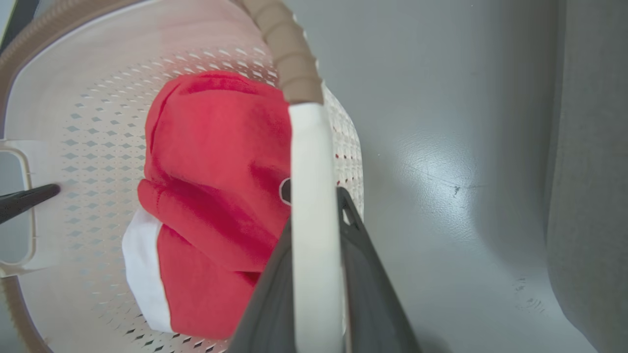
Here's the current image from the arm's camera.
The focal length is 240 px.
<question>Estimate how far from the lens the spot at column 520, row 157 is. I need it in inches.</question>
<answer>~11.5 in</answer>
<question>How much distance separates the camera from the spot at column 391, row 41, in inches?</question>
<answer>~13.6 in</answer>
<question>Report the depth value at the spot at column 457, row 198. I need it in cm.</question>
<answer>~32.2 cm</answer>
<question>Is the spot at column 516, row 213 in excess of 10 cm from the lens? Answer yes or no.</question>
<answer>yes</answer>
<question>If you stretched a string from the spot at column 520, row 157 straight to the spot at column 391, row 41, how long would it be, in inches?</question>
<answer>~9.1 in</answer>
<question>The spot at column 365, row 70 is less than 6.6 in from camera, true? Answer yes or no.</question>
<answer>no</answer>
